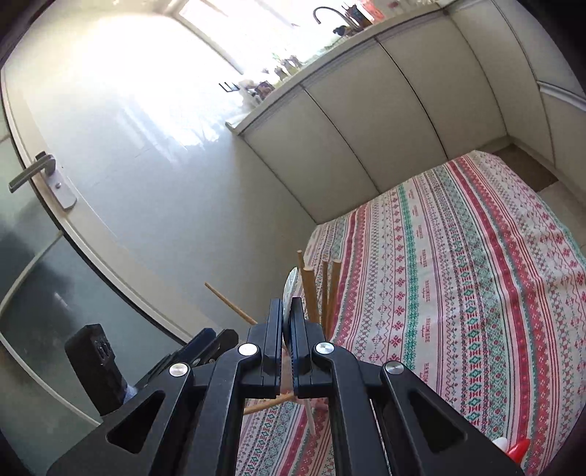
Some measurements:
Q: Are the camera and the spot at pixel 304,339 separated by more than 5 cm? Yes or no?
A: yes
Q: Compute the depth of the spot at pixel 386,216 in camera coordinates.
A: 50.3 cm from the camera.
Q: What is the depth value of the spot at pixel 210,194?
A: Approximately 77.1 cm.
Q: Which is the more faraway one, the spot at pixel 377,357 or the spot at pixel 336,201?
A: The spot at pixel 336,201 is the more distant one.
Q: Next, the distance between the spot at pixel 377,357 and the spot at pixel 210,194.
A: My estimate is 72.9 cm.
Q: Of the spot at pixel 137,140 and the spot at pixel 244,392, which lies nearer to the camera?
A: Pretty sure it's the spot at pixel 244,392.
